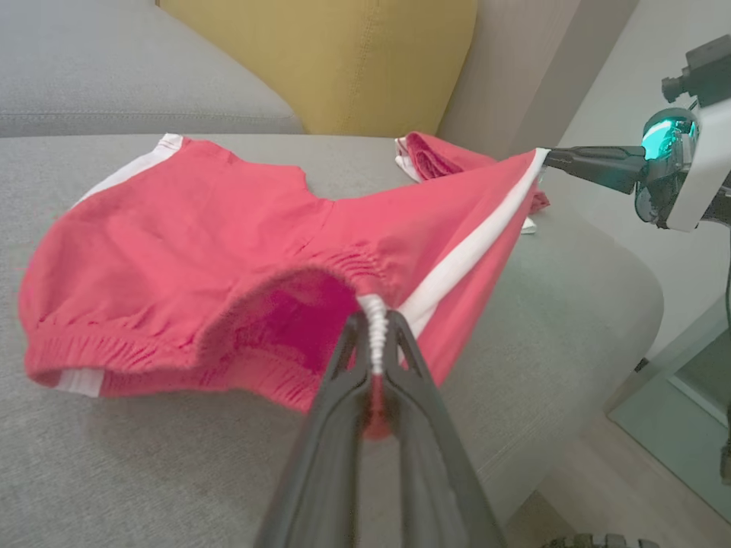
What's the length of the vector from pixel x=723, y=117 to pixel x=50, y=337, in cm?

Going straight from pixel x=723, y=117 to pixel x=50, y=337 covers 39.3 cm.

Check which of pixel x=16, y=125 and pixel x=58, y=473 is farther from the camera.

Checking pixel x=16, y=125 against pixel x=58, y=473, the farther from the camera turns out to be pixel x=16, y=125.

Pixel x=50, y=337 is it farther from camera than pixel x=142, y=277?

no

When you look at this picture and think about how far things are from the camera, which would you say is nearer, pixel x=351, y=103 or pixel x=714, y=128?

Looking at pixel x=351, y=103 and pixel x=714, y=128, what sits nearer the lens is pixel x=714, y=128.

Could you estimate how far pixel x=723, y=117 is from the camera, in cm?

Looking through the camera, pixel x=723, y=117 is about 22.5 cm away.

